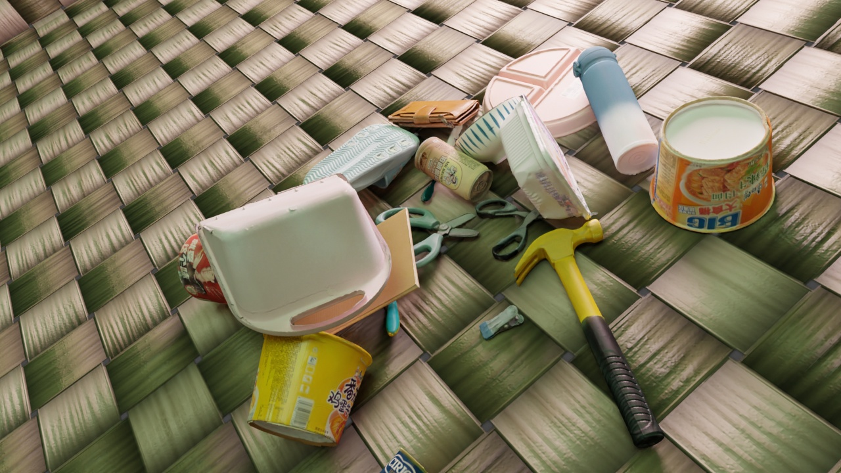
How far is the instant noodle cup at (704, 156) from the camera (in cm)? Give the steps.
Edges: (711, 96), (711, 233)
True size parallel to the image plane: about 17.2 cm
Size in pixels = 233 - 96 = 137 px
Focal length: about 600 px
Distance from the camera = focal length * true size / size in pixels = 600 * 17.2 / 137 = 75.3 cm
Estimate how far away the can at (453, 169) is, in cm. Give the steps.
Edges: (418, 147), (488, 190)
True size parallel to the image plane: about 12.6 cm
Size in pixels = sqrt((488 - 418)^2 + (190 - 147)^2) = 82 px
Distance from the camera = focal length * true size / size in pixels = 600 * 12.6 / 82 = 92.2 cm
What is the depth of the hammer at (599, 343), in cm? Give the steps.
Edges: (574, 228), (640, 448)
True size parallel to the image plane: about 27.0 cm
Size in pixels = sqrt((640 - 574)^2 + (448 - 228)^2) = 230 px
Distance from the camera = focal length * true size / size in pixels = 600 * 27.0 / 230 = 70.4 cm
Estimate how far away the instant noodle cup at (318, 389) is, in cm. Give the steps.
Edges: (324, 332), (295, 440)
True size parallel to the image plane: about 13.4 cm
Size in pixels = sqrt((324 - 295)^2 + (440 - 332)^2) = 112 px
Distance from the camera = focal length * true size / size in pixels = 600 * 13.4 / 112 = 71.8 cm
